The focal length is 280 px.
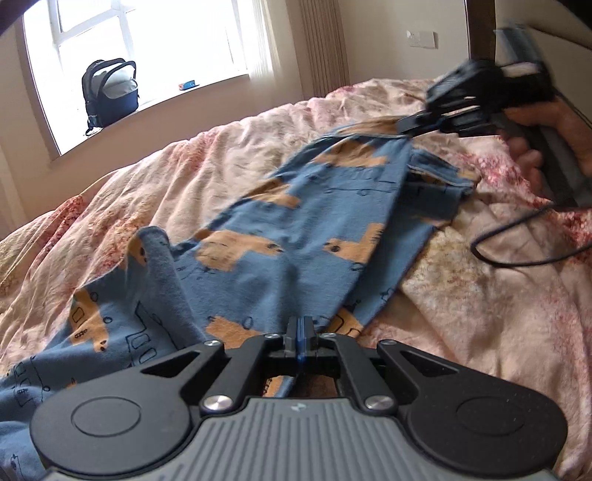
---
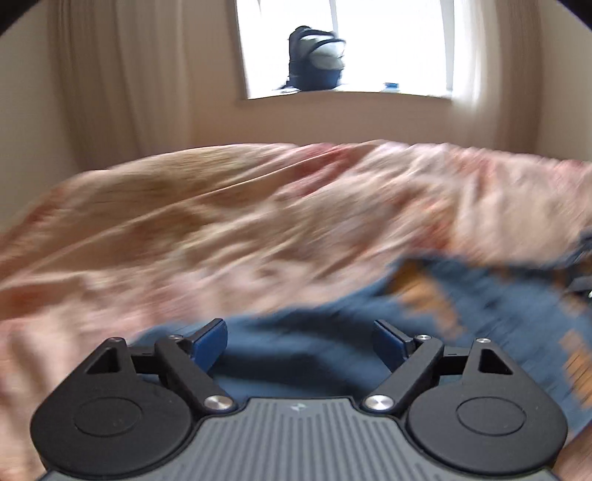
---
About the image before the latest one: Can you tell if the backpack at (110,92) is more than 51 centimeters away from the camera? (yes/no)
Yes
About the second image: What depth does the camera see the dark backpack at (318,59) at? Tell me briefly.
The dark backpack at (318,59) sits 133 centimeters from the camera.
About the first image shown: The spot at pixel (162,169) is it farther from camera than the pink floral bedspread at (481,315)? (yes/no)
Yes
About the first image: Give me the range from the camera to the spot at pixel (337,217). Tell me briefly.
The spot at pixel (337,217) sits 25 centimeters from the camera.
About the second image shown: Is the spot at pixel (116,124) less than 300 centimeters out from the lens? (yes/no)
Yes
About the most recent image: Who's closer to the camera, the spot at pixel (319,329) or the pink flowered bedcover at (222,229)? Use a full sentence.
Of the spot at pixel (319,329) and the pink flowered bedcover at (222,229), nearest the camera position is the spot at pixel (319,329).
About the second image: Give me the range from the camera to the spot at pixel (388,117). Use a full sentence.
From the look of it, the spot at pixel (388,117) is 143 centimeters from the camera.
